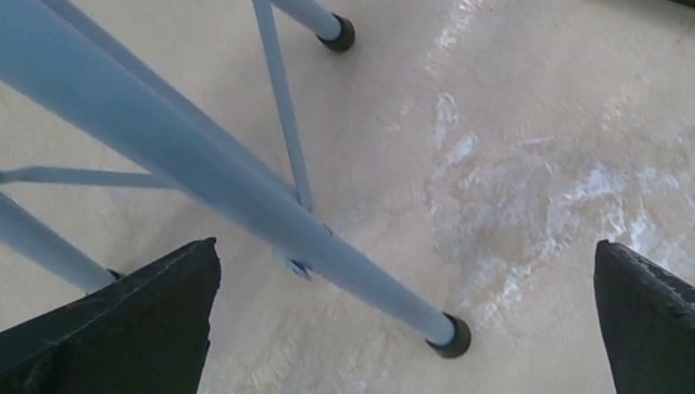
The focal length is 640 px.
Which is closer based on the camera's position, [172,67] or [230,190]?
[230,190]

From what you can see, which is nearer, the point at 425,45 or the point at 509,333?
the point at 509,333

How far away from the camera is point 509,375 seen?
312 mm

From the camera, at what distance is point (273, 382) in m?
0.337

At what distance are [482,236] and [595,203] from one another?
62 mm

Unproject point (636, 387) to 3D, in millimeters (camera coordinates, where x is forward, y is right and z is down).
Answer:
(114, 53, 35)

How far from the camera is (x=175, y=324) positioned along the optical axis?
13.0cm

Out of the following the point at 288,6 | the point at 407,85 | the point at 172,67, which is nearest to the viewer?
the point at 288,6

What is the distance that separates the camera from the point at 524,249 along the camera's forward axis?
12.75 inches

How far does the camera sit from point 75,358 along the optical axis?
9.6 cm

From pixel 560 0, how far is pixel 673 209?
0.134 meters

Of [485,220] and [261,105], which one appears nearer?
[485,220]

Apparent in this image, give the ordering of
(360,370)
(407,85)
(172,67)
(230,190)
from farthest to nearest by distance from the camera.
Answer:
(172,67) > (407,85) > (360,370) > (230,190)

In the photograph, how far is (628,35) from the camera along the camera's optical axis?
0.336m

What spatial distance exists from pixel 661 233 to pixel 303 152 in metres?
0.196

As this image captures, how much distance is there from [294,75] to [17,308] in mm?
195

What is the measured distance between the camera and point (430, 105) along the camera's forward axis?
35.2 centimetres

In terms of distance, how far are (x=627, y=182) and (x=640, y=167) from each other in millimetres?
11

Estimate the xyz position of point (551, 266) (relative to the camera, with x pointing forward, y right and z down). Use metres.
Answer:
(0.319, 0.104, 0.035)

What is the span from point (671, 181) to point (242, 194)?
0.830 feet

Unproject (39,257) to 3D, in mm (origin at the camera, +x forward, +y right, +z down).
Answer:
(263, -115, 22)

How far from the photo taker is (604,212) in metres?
0.319

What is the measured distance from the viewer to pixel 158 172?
0.438 feet
